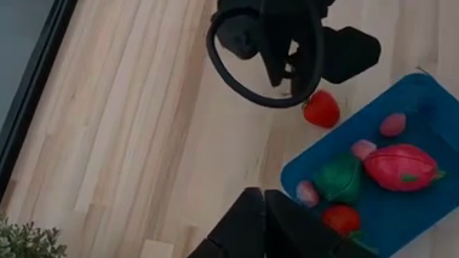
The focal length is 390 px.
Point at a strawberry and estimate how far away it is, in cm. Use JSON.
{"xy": [319, 109], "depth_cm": 46.3}
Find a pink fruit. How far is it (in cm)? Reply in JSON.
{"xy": [395, 124], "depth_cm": 43.2}
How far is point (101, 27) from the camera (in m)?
0.660
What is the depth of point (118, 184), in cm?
53.1
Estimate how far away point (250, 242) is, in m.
0.073
